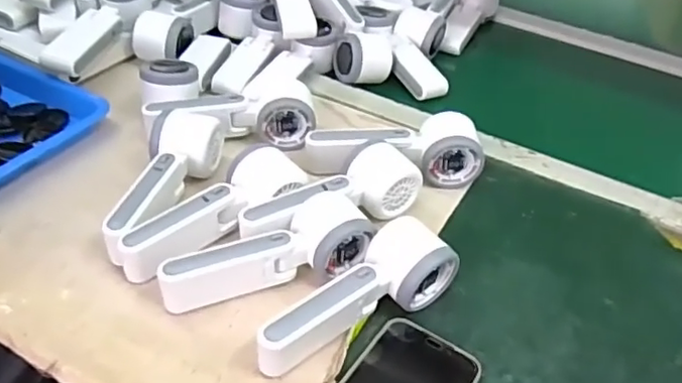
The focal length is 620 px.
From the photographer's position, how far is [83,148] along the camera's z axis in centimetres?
60.1

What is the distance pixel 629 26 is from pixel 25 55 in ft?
4.966

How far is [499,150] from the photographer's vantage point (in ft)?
2.168

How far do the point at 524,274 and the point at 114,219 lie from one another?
339 mm

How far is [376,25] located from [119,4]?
0.309 metres

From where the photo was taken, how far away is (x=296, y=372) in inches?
17.23

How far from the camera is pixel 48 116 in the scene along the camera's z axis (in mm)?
654

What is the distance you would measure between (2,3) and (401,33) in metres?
0.477

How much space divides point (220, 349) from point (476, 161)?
0.972 ft

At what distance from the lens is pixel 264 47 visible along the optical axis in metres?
0.756

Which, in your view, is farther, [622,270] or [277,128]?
[277,128]

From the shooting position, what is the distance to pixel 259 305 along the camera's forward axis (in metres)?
0.484

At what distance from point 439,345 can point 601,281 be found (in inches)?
6.67

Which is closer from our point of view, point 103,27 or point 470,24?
point 103,27

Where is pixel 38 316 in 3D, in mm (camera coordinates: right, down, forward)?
(-225, 93, 461)

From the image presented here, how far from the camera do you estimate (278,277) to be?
48.5 centimetres

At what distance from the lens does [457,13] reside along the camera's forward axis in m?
0.873

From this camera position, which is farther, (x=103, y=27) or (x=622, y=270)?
(x=103, y=27)

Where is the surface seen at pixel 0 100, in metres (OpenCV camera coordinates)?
(-0.362, -0.097, 0.661)

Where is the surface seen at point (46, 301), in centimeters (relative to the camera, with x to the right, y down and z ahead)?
(-22.5, 8.4, 47.4)

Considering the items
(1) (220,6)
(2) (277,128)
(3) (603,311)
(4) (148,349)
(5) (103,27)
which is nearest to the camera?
(4) (148,349)

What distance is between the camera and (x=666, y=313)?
0.501 metres

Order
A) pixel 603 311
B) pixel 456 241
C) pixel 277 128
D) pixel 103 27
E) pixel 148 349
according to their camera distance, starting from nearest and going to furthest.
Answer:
pixel 148 349 < pixel 603 311 < pixel 456 241 < pixel 277 128 < pixel 103 27
